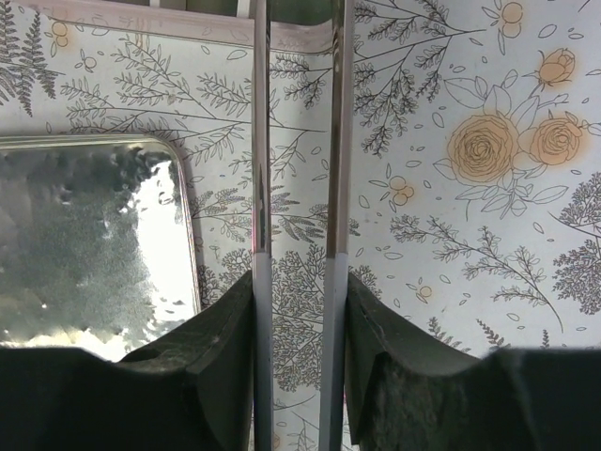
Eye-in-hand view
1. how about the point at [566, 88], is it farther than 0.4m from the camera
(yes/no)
no
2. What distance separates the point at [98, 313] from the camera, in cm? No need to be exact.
27cm
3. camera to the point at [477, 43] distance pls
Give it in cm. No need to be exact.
22cm
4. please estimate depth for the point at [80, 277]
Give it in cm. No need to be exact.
27cm
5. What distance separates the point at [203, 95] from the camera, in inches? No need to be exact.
9in
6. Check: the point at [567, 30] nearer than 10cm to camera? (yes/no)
no
